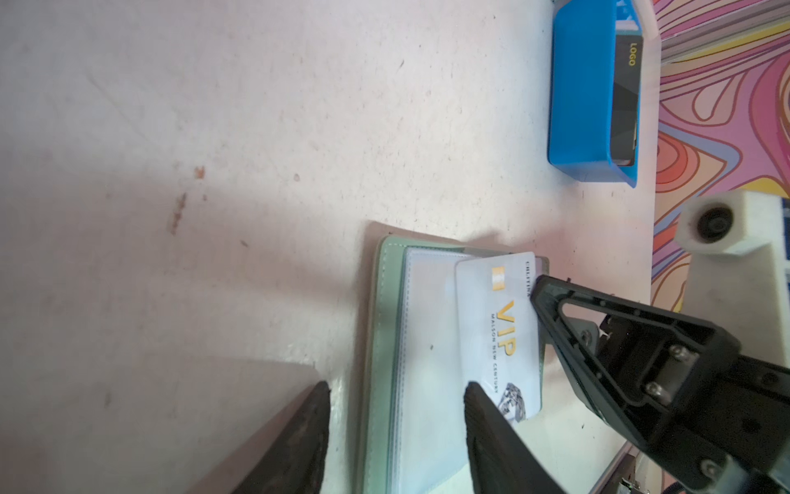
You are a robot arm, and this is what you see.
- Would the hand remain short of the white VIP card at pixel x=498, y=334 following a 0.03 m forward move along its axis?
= Yes.
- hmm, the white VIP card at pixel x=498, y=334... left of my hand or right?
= right
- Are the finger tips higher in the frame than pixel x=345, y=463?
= Yes.
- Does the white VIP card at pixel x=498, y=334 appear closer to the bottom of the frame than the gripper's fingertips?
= No.
